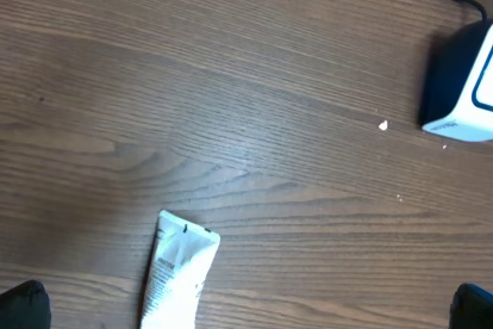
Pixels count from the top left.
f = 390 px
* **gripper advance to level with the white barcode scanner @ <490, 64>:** 31.9cm.
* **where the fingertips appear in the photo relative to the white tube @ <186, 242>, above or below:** Below.
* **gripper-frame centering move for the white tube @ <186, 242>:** 5.1cm left and 13.4cm down.
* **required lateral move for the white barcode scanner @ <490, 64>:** Right.
